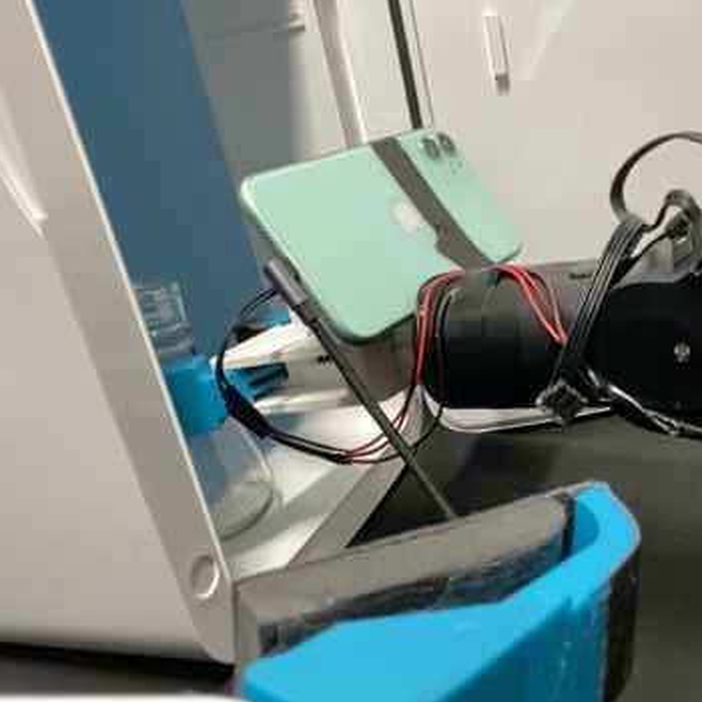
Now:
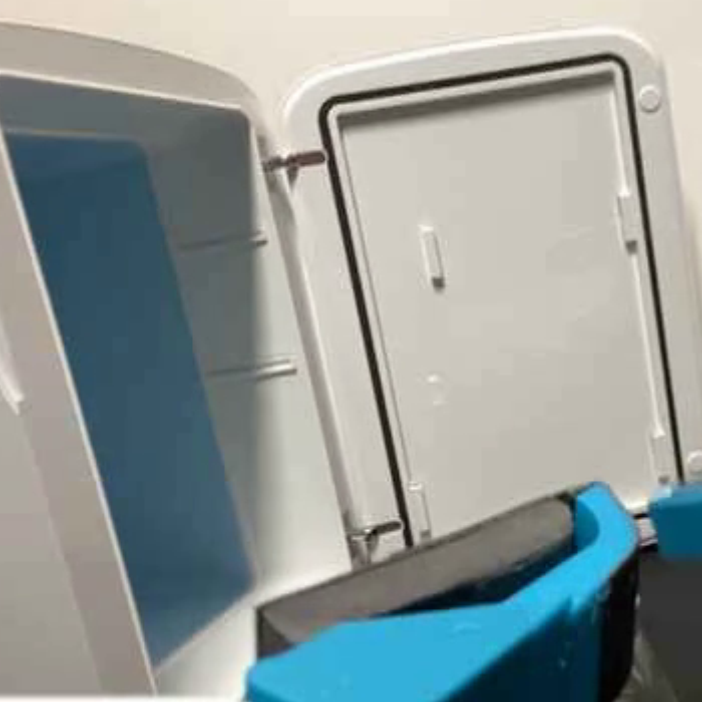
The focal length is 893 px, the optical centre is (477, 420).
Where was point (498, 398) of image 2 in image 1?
[564, 220]
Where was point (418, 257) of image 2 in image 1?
[477, 50]
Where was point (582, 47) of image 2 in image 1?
out of view
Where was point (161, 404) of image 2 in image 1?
[192, 224]
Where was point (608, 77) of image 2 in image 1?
out of view
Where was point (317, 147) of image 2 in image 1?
out of view
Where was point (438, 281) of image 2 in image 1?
[500, 81]
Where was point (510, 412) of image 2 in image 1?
[577, 236]
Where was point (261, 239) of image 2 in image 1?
[296, 27]
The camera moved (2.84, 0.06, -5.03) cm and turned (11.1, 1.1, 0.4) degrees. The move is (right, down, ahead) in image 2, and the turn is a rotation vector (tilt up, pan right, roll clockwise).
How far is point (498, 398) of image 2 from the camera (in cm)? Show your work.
Match in image 1: (564, 220)
Lens distortion: small
Without the rotation = (564, 220) rotated by (-11.1, -1.1, -0.4) degrees = (544, 396)
Parallax in x = 544 − 498 = 46 px
Pixels from centre = 544 − 477 = 67 px
Depth = (focal length × move right − pixels from centre × move ahead) ÷ parallax = (893 × 2.84 − 67 × (-5.03)) ÷ 46 = (2536.12 − (-337.01)) ÷ 46 = 2873.13 ÷ 46 = 62.5 cm
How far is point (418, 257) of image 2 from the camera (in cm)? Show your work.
Match in image 1: (477, 50)
Lens distortion: small
Without the rotation = (477, 50) rotated by (-11.1, -1.1, -0.4) degrees = (458, 240)
Parallax in x = 458 − 418 = 40 px
Pixels from centre = 458 − 477 = -19 px
Depth = (focal length × move right − pixels from centre × move ahead) ÷ parallax = (893 × 2.84 − (-19) × (-5.03)) ÷ 40 = (2536.12 − 95.57) ÷ 40 = 2440.55 ÷ 40 = 61.0 cm
